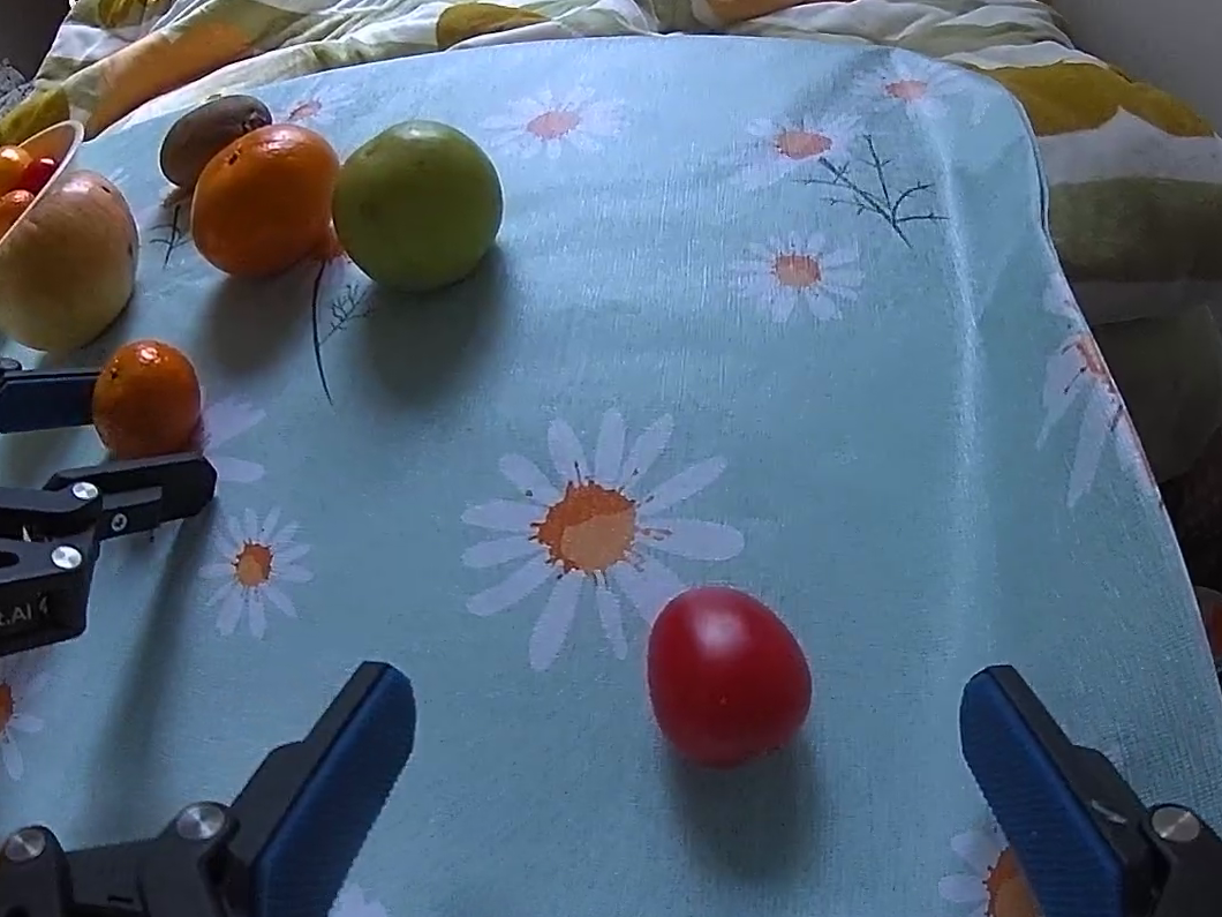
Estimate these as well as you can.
With equal real widths, which would appear narrower in the image: the red cherry tomato at (728,674) or the kiwi? -> The kiwi
If the red cherry tomato at (728,674) and the kiwi swapped places, would the red cherry tomato at (728,674) end up closer to the camera than it is now? -> No
If a flashlight at the kiwi were aimed straight at the red cherry tomato at (728,674), which way across the photo would its beam point, left or right? -> Right
Consider two statements: the red cherry tomato at (728,674) is to the right of the kiwi, and the red cherry tomato at (728,674) is to the left of the kiwi. Which statement holds, the second claim or the first claim? -> The first claim
